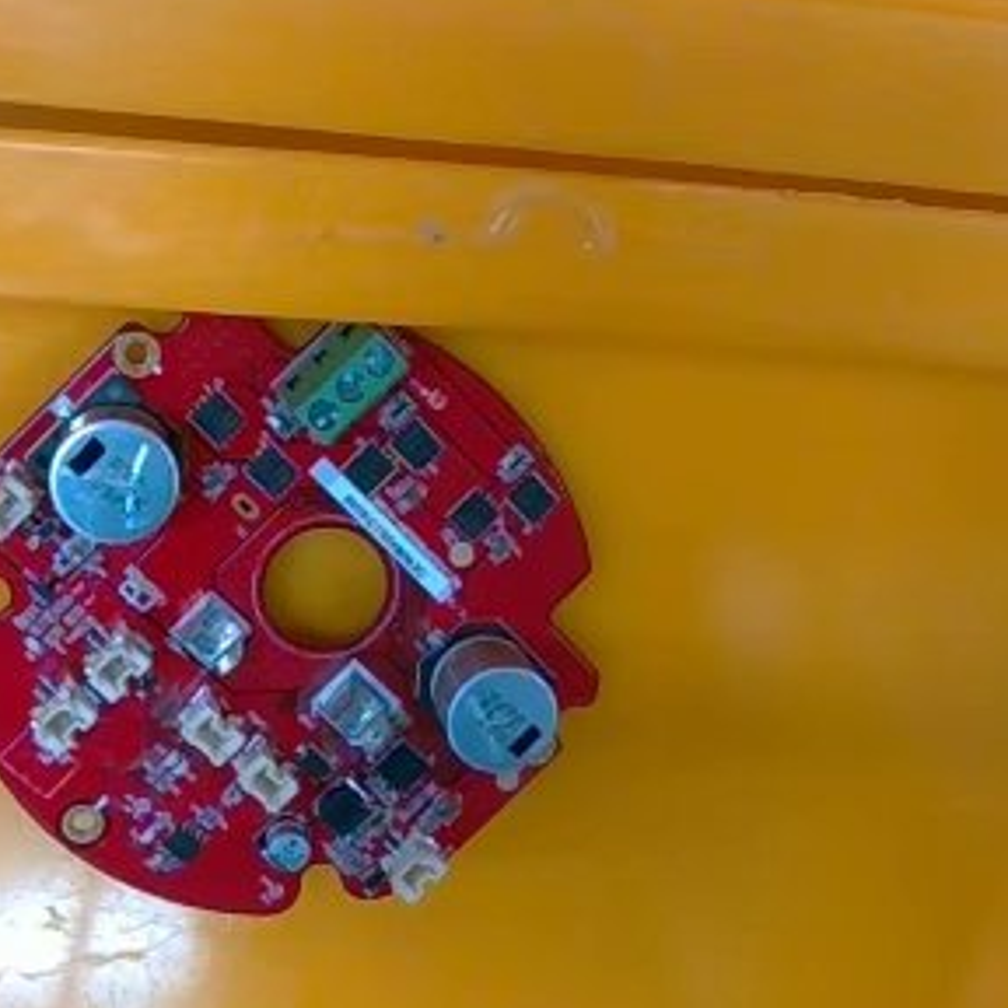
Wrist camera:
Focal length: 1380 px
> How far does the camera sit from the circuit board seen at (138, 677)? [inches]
7.8 inches
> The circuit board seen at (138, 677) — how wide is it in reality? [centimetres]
8.0 centimetres
